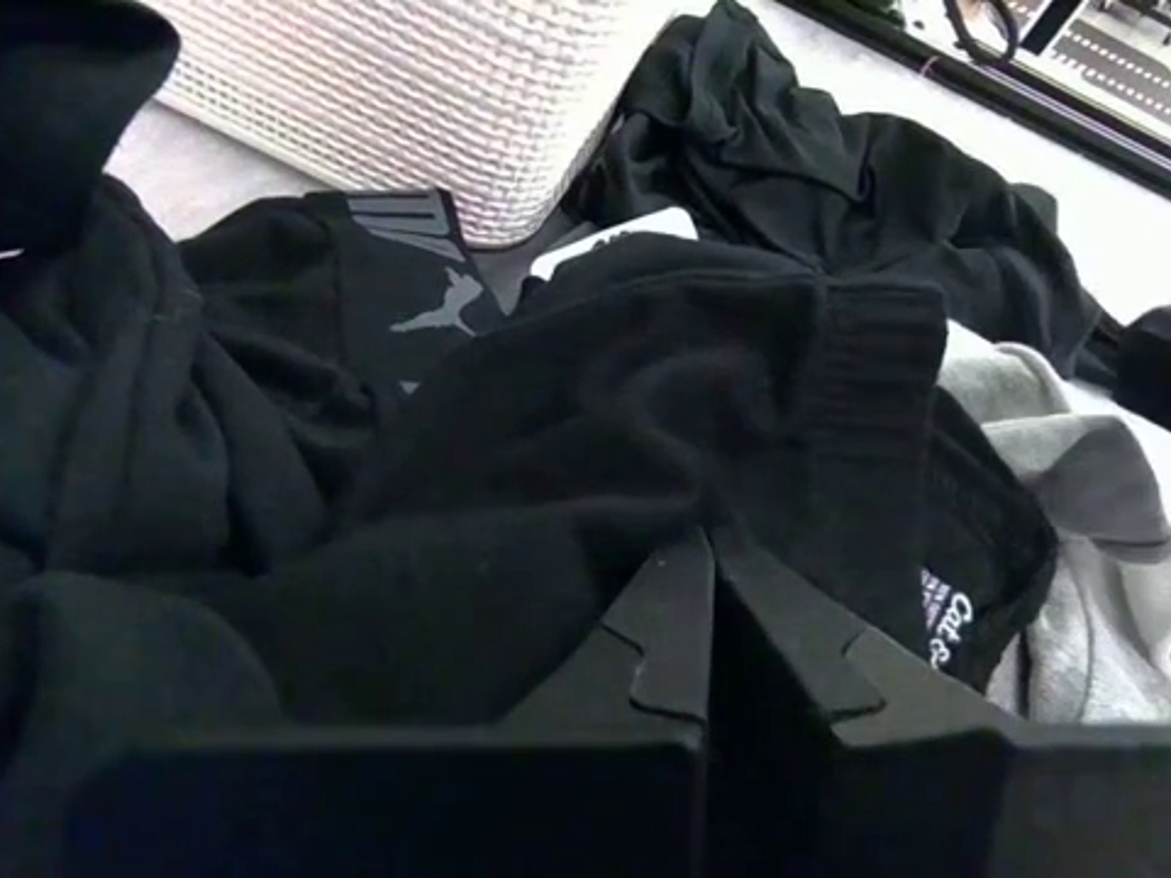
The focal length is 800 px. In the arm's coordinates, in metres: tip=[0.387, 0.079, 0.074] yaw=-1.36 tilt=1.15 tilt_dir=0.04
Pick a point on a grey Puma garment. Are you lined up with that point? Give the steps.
Grey Puma garment: at (1169, 637)
Spot straight below the gripper: (677, 605)
Gap right in the picture ~ 0.121 m
Gap up in the picture ~ 0.023 m (measured parallel to the ground, though from here the point appears below the landing spot)
Picture right, in the arm's axes = (cos(yaw), sin(yaw)) = (cos(-1.36), sin(-1.36)) = (0.209, -0.978)
Picture up, in the arm's axes = (-sin(yaw), cos(yaw)) = (0.978, 0.209)
Move = gap right * picture right + gap up * picture up = 0.121 * (0.209, -0.978) + 0.023 * (0.978, 0.209) = (0.048, -0.114) m
Target = tip + move = (0.387, 0.079) + (0.048, -0.114) = (0.435, -0.035) m
Length of the move = sqrt(0.048**2 + (-0.114)**2) = 0.124 m
Lined up (within 0.02 m)? 0.124 >= 0.02, so no
